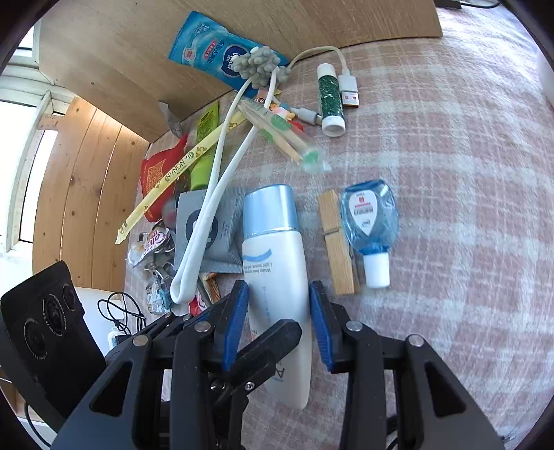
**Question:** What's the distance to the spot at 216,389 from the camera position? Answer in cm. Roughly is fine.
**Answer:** 6

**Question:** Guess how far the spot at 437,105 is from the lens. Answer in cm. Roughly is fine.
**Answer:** 8

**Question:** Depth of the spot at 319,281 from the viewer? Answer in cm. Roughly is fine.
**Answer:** 11

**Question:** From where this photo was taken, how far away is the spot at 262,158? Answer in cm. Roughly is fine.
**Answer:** 16

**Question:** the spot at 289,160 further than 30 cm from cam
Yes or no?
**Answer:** no

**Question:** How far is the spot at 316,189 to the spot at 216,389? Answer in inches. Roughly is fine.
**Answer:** 5

